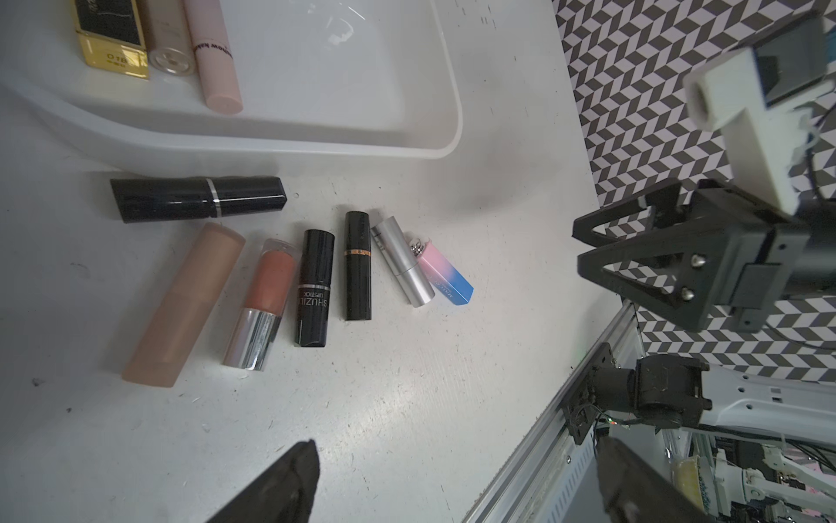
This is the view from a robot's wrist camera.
A curtain is raised over the photo from its bottom edge. Which of the black lipstick at (x=198, y=198) or the beige lipstick at (x=183, y=303) gets covered first?
The beige lipstick
Would the beige lipstick at (x=183, y=303) get closer to the centre if the camera's view shifted right?
No
